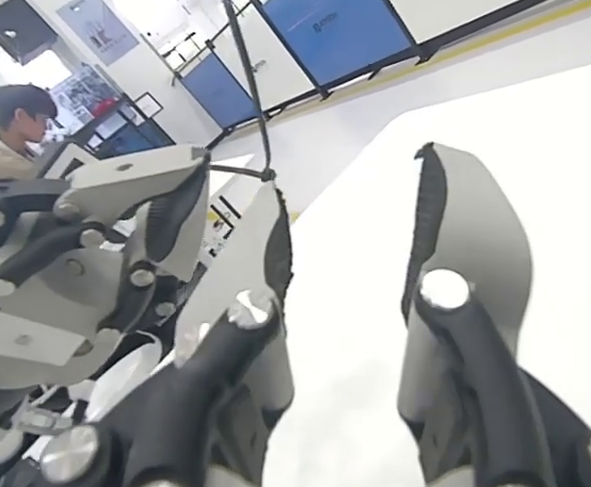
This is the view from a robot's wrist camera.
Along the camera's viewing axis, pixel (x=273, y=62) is three hundred ninety-three centimetres out.
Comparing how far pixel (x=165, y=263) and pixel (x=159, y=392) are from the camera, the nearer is pixel (x=159, y=392).
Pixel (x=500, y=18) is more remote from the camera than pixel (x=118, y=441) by two hundred twenty-six centimetres.
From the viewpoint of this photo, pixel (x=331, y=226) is sixty-two centimetres away.
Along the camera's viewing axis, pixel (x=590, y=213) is thirty-three centimetres out.
